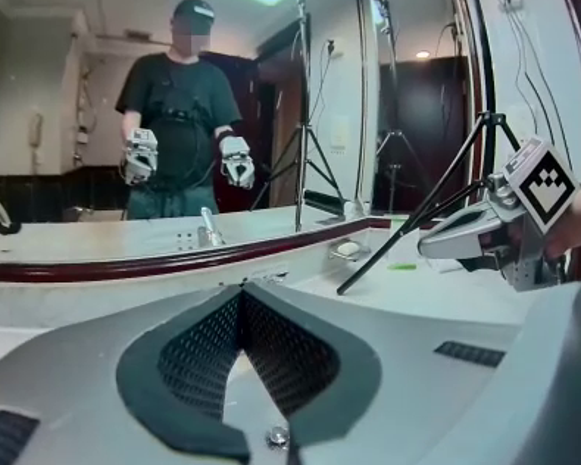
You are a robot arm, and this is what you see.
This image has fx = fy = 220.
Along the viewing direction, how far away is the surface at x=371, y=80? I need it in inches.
33.7 inches
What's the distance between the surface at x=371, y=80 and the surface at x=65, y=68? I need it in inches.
75.9 inches
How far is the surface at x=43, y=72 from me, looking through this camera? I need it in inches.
24.5 inches
